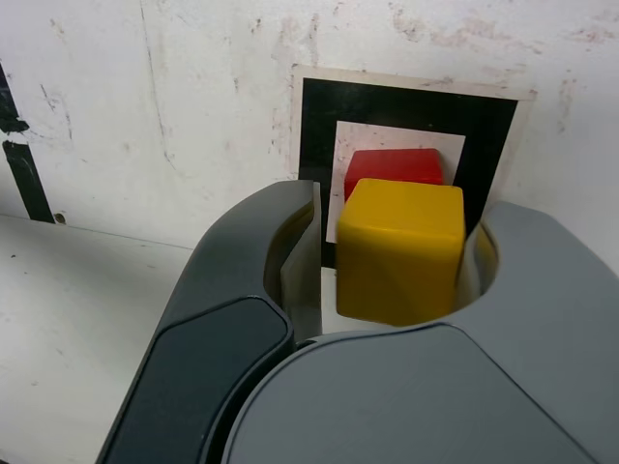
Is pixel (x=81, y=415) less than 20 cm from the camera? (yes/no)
no

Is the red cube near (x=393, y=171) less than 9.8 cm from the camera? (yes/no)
no

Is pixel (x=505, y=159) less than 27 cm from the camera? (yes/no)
yes

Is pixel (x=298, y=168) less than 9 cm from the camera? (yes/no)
no

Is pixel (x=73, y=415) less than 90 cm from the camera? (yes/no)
yes

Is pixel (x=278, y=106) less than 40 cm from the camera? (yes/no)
yes

